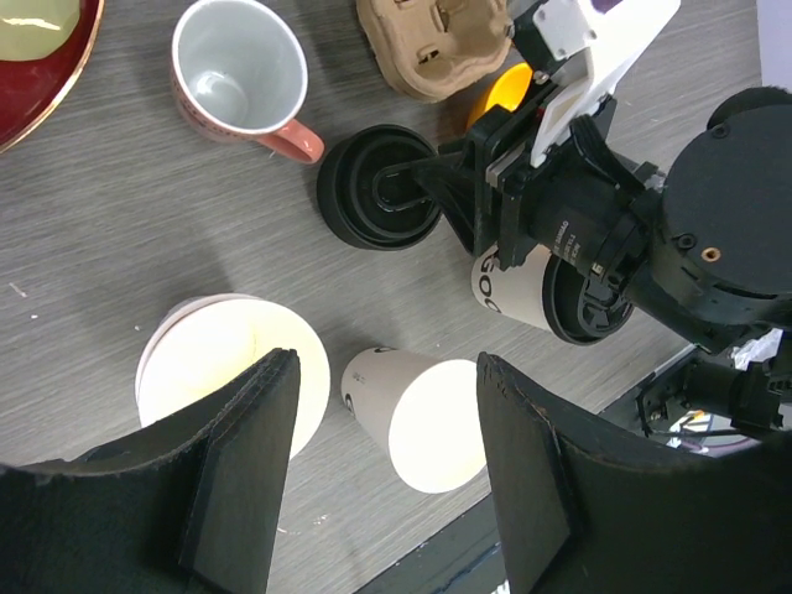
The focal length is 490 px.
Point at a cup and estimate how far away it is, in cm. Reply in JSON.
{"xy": [238, 58], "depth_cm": 29.9}
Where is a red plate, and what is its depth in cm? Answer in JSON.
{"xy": [34, 86], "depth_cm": 27.0}
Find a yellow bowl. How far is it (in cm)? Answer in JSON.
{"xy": [507, 92], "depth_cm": 39.5}
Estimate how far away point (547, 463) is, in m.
0.083
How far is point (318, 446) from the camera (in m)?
0.392
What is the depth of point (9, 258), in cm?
28.2
